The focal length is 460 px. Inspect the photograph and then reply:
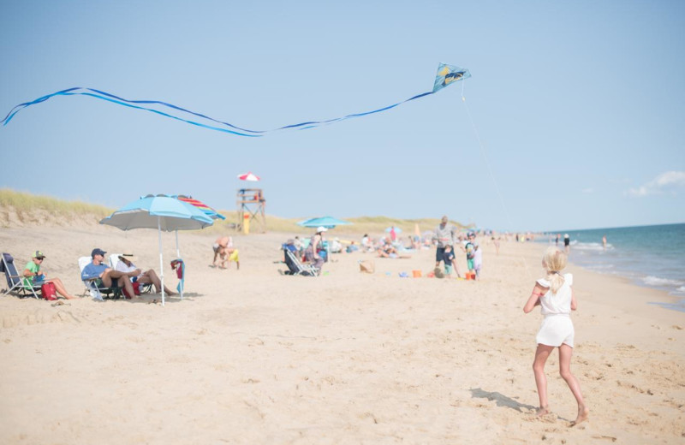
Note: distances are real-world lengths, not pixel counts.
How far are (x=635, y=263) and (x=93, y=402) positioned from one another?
28169mm

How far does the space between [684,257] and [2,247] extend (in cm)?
3321

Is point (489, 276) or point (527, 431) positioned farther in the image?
point (489, 276)

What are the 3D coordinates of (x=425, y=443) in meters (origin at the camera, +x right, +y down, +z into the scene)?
(0.62, 1.65, 3.46)

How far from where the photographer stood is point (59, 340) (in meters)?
5.92

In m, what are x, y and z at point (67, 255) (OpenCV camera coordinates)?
(-8.27, 0.99, 13.94)

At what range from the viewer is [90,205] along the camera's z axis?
2081 cm

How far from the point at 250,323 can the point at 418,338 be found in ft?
9.24

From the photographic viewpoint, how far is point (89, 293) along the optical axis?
9.82 meters

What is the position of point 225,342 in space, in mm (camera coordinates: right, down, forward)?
(-1572, 1618, 6242)

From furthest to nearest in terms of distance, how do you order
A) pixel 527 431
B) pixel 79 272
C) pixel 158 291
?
pixel 79 272, pixel 158 291, pixel 527 431

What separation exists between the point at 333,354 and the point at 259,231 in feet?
93.7

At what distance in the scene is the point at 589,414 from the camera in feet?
13.1

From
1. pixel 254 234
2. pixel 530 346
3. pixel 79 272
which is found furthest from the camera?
pixel 254 234

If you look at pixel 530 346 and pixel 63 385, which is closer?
pixel 63 385

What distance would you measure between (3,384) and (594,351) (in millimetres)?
6644

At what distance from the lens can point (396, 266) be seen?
19109 mm

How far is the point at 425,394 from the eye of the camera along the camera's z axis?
4473 millimetres

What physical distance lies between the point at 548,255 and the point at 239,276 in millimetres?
11858

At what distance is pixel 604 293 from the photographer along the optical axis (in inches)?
522

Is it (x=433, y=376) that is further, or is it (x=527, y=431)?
(x=433, y=376)

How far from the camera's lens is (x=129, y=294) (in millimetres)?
9367

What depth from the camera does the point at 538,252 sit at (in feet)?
125
